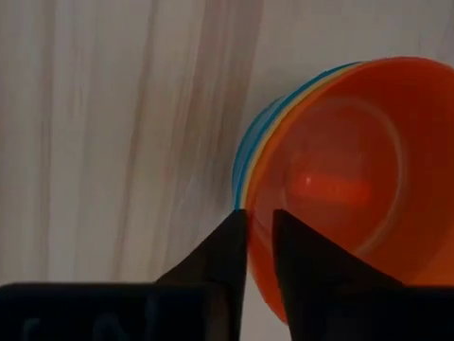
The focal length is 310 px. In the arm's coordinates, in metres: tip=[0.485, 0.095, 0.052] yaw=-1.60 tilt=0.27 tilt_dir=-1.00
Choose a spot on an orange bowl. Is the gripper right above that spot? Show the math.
Orange bowl: pixel (377, 180)
Where the gripper would land: (232, 188)
Error right in the image ≈ 0.071 m
Error up in the image ≈ 0.006 m
Image right, in the arm's axes = (cos(yaw), sin(yaw)) = (cos(-1.60), sin(-1.60)) = (-0.029, -1.000)
Image up, in the arm's axes = (-sin(yaw), cos(yaw)) = (1.000, -0.029)
Move = error right * image right + error up * image up = 0.071 * (-0.029, -1.000) + 0.006 * (1.000, -0.029) = (0.004, -0.071) m
New position = tip + move = (0.485, 0.095) + (0.004, -0.071) = (0.489, 0.024) m
Distance to move = sqrt(0.004^2 + (-0.071)^2) = 0.071 m
Lined up (within 0.02 m)? 0.071 >= 0.02, so no
